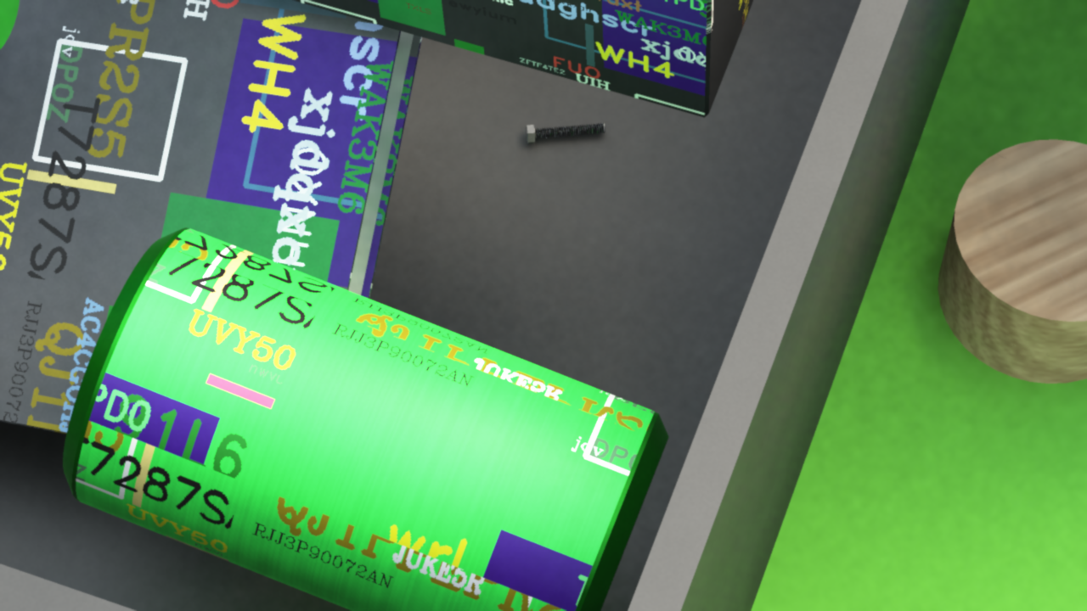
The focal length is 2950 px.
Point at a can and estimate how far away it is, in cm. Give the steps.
Pixel: (352, 442)
Opposite edges: (93, 349), (621, 557)
Span in pixels = sqrt((621 - 93)^2 + (557 - 349)^2) = 567 px
Actual span ≈ 12.2 cm
Distance = focal length * actual span / span in pixels = 2950 * 12.2 / 567 = 63.5 cm
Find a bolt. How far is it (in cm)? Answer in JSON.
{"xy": [562, 131], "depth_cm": 79.9}
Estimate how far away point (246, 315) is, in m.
0.638
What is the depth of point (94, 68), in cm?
71.9
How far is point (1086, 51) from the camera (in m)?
0.824
